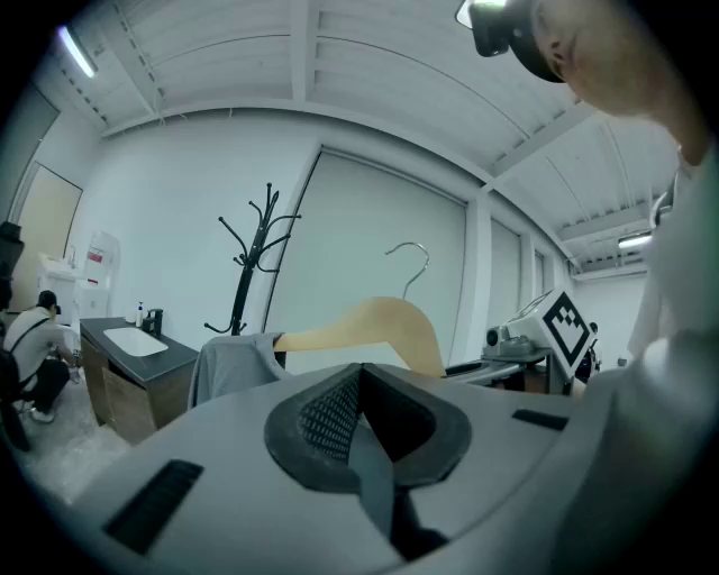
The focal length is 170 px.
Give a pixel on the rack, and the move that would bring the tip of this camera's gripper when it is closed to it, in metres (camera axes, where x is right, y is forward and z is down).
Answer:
[253, 264], offset (-0.503, 0.595, -0.151)

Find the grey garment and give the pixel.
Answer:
[371,472]

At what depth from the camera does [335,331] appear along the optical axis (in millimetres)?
157

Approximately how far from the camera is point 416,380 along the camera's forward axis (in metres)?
0.083

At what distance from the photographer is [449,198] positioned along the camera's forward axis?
1512 mm

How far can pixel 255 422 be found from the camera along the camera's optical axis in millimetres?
46

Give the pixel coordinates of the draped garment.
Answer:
(230, 365)

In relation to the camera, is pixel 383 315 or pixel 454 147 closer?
pixel 383 315

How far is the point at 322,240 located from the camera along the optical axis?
123.6 cm

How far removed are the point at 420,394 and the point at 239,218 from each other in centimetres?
131.3

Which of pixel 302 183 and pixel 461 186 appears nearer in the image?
pixel 302 183

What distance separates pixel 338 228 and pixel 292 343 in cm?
122.2

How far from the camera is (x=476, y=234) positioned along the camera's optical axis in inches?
54.94

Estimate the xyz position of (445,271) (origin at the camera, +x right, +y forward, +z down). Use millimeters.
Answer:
(768, 1441, -131)

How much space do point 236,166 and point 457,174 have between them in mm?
1950

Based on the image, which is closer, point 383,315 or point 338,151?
point 383,315

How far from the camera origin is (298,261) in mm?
1189

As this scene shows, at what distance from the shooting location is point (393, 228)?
4.465ft

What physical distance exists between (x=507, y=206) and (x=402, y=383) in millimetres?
2435

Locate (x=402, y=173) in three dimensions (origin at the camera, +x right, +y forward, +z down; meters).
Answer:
(0.396, 1.403, -1.058)

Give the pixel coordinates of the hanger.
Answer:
(371, 326)
